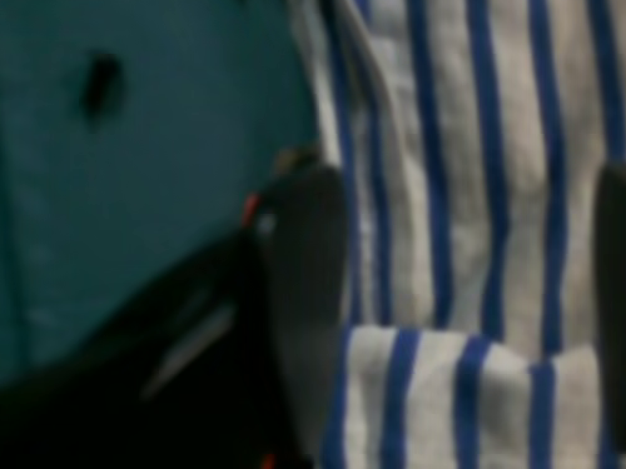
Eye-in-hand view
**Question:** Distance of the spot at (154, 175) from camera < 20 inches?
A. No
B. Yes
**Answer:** B. Yes

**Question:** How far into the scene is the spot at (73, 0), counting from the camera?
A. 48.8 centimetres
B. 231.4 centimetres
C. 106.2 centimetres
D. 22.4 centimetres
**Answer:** D. 22.4 centimetres

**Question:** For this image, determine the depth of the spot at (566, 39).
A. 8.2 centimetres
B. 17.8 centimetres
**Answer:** B. 17.8 centimetres

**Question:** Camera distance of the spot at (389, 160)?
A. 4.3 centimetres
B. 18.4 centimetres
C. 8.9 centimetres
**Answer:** B. 18.4 centimetres

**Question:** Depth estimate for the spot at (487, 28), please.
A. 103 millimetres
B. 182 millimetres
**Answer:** B. 182 millimetres

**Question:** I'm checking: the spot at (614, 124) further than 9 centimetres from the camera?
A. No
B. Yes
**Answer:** B. Yes

